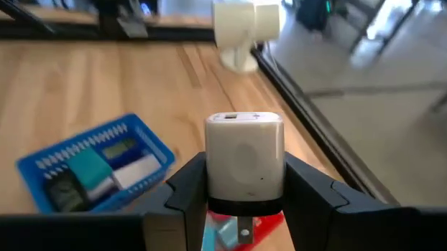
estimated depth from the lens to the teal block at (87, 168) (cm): 29.6
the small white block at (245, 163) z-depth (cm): 8.6
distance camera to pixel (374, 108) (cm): 224.9
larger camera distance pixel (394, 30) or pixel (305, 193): pixel (394, 30)
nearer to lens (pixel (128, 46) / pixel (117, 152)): pixel (117, 152)
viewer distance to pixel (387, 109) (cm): 228.5
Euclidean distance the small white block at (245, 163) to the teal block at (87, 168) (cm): 28.0
